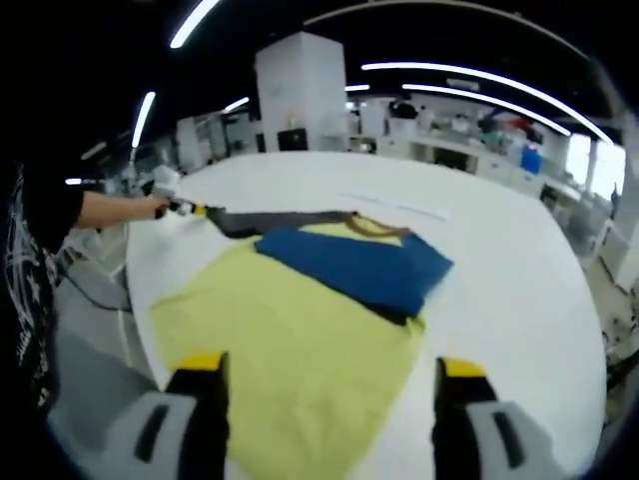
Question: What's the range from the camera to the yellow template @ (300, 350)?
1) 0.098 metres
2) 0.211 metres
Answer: 2

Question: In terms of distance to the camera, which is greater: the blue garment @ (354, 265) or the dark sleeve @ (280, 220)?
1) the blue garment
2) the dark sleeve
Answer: 2

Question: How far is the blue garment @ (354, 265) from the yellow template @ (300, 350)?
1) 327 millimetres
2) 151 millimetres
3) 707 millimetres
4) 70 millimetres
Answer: 2

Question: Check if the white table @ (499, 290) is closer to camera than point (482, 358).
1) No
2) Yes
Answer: 1

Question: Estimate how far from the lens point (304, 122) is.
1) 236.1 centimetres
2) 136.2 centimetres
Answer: 1

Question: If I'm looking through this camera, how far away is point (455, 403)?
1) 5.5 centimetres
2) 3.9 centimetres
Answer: 1

